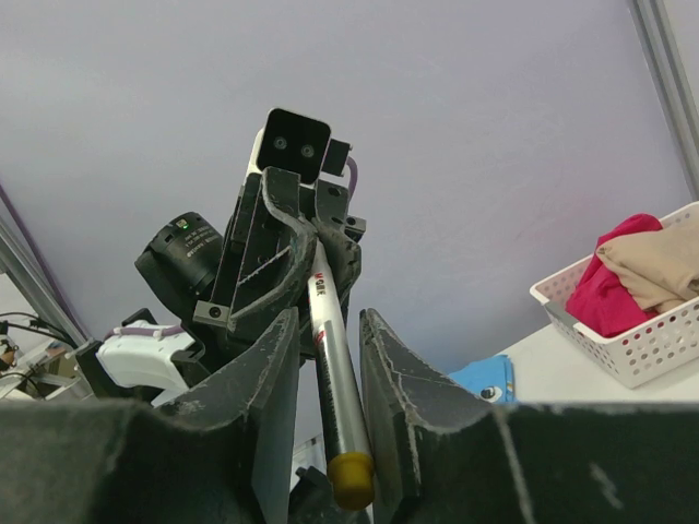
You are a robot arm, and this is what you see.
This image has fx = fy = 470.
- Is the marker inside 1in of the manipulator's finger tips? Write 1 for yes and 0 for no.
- 0
